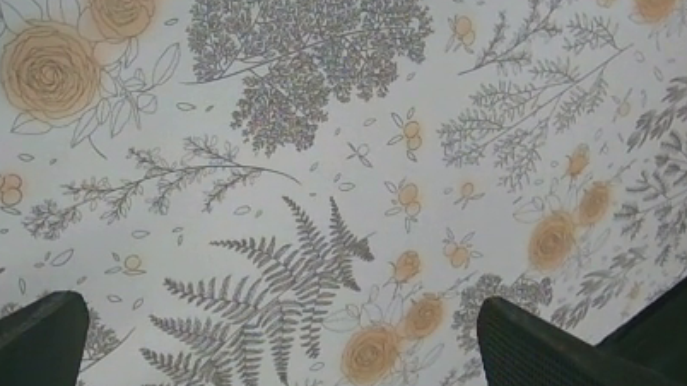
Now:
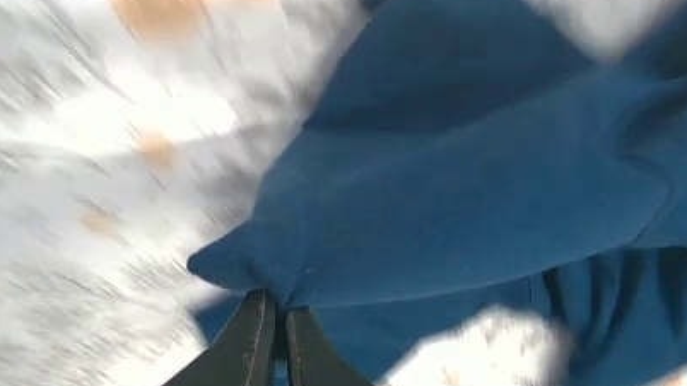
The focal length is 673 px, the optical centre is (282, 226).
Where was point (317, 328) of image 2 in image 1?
on the gripper
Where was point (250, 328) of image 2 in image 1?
on the gripper
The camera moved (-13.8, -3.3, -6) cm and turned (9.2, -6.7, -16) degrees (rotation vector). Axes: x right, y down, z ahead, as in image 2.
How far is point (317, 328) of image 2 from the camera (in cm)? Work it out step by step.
Match in image 1: it moves with the camera, so can't triangulate
Depth by eye ≈ 11.8 cm
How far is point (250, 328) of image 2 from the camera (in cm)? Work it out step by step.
Match in image 1: it moves with the camera, so can't triangulate
Depth by eye ≈ 11.6 cm
